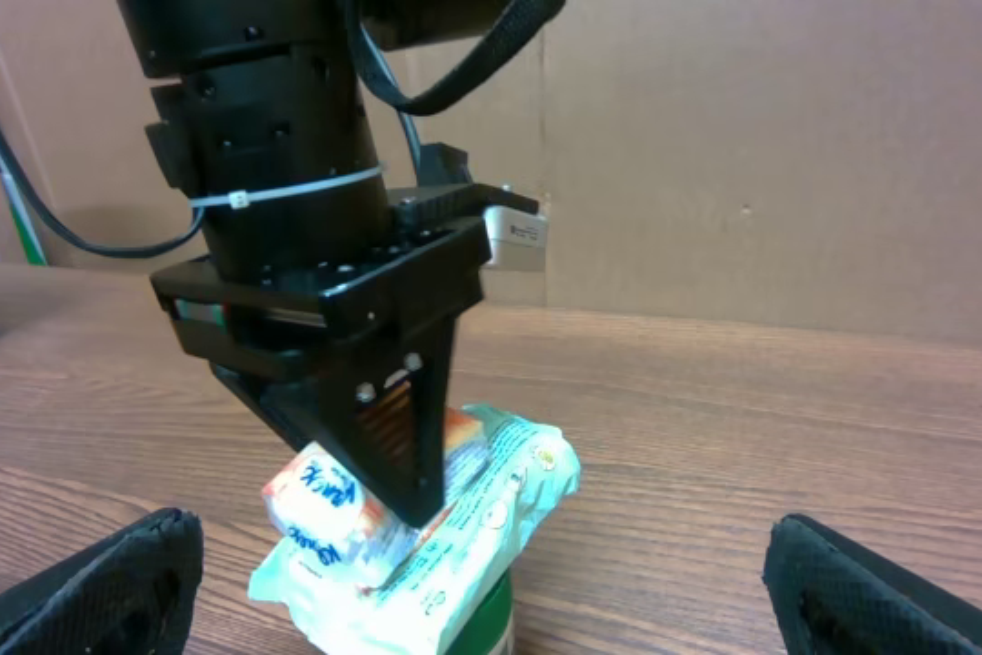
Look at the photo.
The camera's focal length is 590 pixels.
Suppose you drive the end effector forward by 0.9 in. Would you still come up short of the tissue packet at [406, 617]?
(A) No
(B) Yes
(B) Yes
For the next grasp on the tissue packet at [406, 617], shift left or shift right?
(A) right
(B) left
(B) left
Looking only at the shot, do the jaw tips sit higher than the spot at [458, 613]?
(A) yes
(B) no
(A) yes
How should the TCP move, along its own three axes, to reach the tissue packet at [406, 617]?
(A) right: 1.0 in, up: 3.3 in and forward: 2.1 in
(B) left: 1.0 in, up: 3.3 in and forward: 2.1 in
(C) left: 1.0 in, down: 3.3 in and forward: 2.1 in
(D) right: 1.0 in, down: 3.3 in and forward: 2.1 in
(C) left: 1.0 in, down: 3.3 in and forward: 2.1 in
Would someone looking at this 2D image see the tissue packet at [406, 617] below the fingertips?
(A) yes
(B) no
(A) yes
